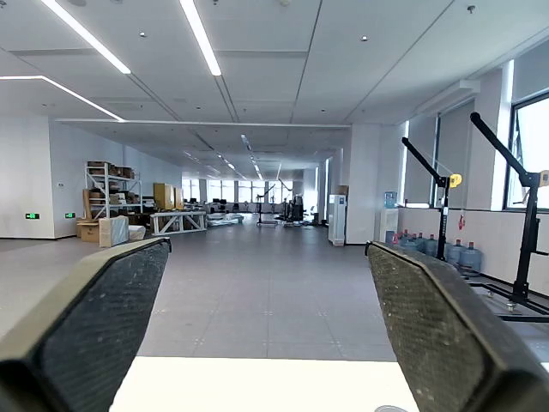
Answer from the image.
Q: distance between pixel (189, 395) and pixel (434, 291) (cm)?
41.6
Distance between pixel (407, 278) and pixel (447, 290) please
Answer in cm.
1.3
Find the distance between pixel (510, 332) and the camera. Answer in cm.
4.9
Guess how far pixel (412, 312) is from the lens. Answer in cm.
7.0
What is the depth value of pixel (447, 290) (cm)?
5.9
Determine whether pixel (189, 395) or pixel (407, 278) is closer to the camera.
pixel (407, 278)
